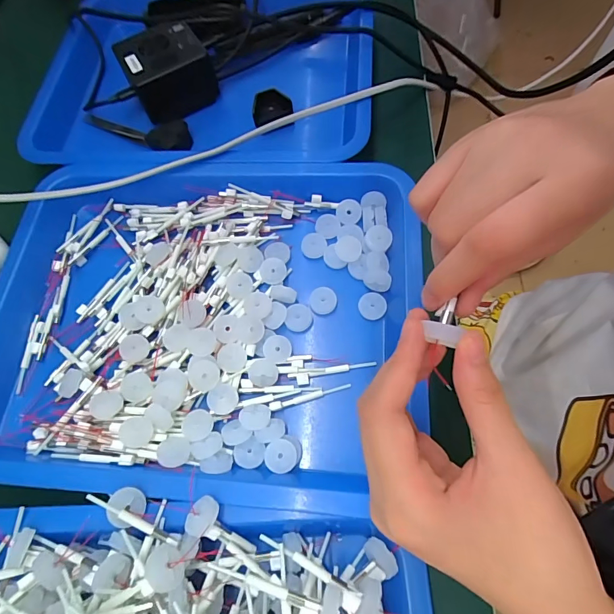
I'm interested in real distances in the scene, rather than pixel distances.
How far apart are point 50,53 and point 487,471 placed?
643 millimetres

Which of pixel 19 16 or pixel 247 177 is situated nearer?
pixel 247 177

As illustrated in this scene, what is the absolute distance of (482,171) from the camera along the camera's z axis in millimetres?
164

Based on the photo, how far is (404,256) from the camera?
321 millimetres

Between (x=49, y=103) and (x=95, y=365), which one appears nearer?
(x=95, y=365)

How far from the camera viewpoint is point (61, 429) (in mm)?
273

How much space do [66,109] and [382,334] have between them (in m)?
0.38

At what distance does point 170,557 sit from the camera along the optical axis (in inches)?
8.12

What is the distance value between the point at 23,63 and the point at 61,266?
0.34m

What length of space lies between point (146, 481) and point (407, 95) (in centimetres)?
39.3

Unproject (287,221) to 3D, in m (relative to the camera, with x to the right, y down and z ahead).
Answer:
(-0.016, -0.073, 0.341)

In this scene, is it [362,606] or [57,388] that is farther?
[57,388]

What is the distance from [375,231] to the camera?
0.32 metres

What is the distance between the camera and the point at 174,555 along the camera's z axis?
0.21m

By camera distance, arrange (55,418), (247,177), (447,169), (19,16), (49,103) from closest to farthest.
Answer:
(447,169), (55,418), (247,177), (49,103), (19,16)

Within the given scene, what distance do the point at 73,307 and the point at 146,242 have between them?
0.08 metres

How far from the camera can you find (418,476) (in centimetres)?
15.0

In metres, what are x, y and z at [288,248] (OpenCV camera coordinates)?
(-0.015, -0.049, 0.334)

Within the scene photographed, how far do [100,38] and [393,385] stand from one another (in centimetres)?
50.8

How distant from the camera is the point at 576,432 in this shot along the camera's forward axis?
34.8cm

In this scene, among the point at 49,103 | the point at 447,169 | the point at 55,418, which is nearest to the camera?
the point at 447,169

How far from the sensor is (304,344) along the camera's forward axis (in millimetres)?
302

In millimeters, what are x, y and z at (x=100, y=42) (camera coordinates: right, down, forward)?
(-230, -294, 445)
